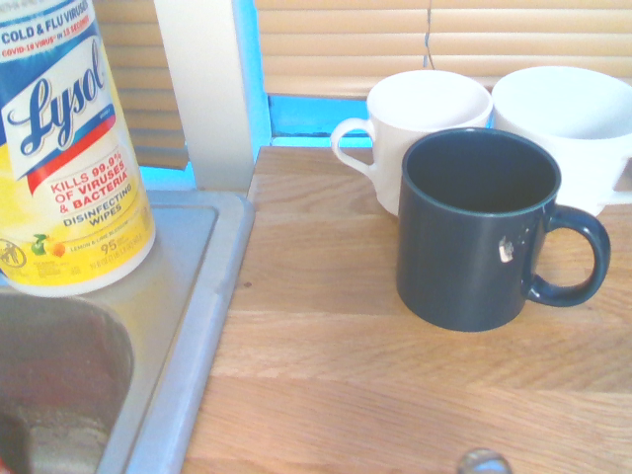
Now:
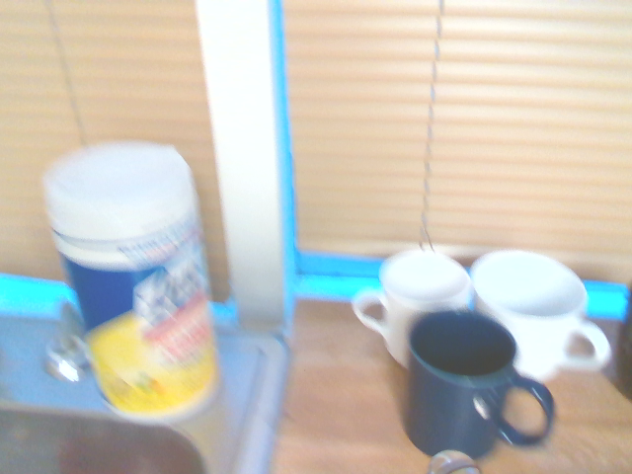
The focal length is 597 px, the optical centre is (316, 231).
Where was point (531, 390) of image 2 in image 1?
[580, 228]
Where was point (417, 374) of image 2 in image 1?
[413, 212]
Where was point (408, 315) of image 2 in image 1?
[403, 145]
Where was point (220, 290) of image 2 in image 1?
[175, 151]
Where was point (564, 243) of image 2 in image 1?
[607, 64]
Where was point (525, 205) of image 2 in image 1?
[560, 12]
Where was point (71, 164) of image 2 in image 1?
out of view
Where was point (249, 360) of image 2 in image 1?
[198, 220]
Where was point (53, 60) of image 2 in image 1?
out of view
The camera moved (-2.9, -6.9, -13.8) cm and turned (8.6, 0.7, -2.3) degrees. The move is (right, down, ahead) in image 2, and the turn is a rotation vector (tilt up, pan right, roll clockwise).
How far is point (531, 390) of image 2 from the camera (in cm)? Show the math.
Match in image 1: (580, 228)
Lens distortion: small
Without the rotation = (580, 228) rotated by (-8.6, -0.7, 2.3) degrees = (572, 329)
Disparity in y = 329 - 390 = -61 px
Pixels from centre = 329 - 231 = 98 px
Depth = (focal length * move down - pixels from centre * move ahead) / disparity = (597 * (-6.9) - 98 * (-13.8)) / (-61) = (-4119.3 - (-1352.4)) / (-61) = -2766.9 / (-61) = 45.4 cm
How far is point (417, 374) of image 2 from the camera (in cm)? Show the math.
Match in image 1: (413, 212)
Lens distortion: small
Without the rotation = (413, 212) rotated by (-8.6, -0.7, 2.3) degrees = (405, 306)
Disparity in y = 306 - 374 = -68 px
Pixels from centre = 306 - 231 = 75 px
Depth = (focal length * move down - pixels from centre * move ahead) / disparity = (597 * (-6.9) - 75 * (-13.8)) / (-68) = (-4119.3 - (-1035)) / (-68) = -3084.3 / (-68) = 45.4 cm
